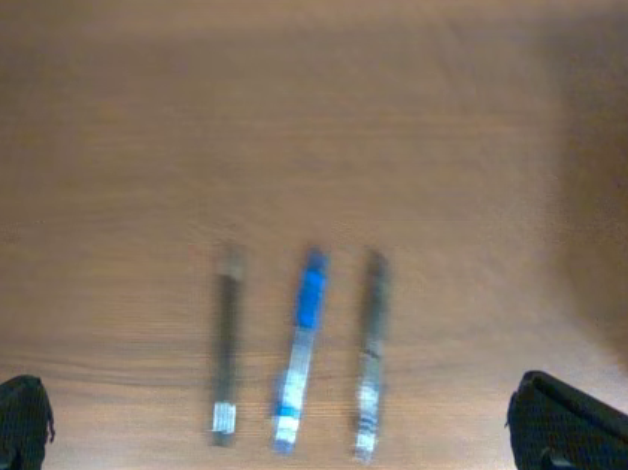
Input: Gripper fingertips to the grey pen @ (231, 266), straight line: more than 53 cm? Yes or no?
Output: no
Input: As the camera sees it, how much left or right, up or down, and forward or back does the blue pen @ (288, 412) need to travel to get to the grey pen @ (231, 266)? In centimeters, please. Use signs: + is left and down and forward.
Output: +4.1, -10.2, +1.5
